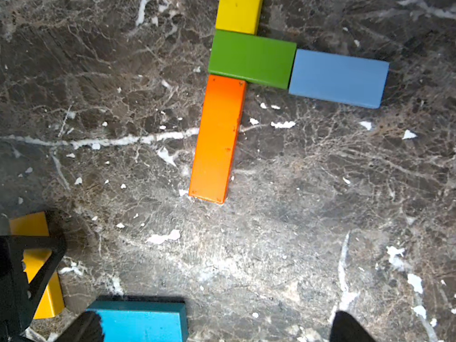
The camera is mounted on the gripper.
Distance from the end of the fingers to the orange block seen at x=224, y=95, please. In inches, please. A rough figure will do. Close to 6 in.
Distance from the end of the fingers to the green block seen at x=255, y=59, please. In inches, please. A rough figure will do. Close to 7 in.
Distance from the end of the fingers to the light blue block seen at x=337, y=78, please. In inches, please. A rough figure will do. Close to 7 in.
